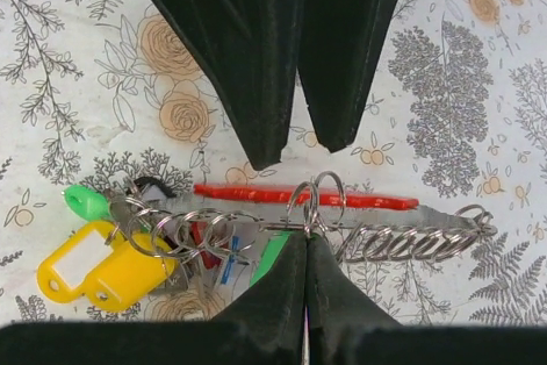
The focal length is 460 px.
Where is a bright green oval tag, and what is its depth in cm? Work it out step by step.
Position in the image: (79, 199)
Edge pixels: (79, 216), (96, 191)
Size in pixels = sqrt((96 - 79)^2 + (216 - 191)^2) = 30 px
Actual size: about 1.4 cm
Depth = focal length * actual size / size in pixels = 460 * 1.4 / 30 = 21.5 cm
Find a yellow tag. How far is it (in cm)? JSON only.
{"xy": [108, 266], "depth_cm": 18.8}
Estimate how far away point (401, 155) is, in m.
0.291
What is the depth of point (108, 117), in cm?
22.6
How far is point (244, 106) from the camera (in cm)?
12.1
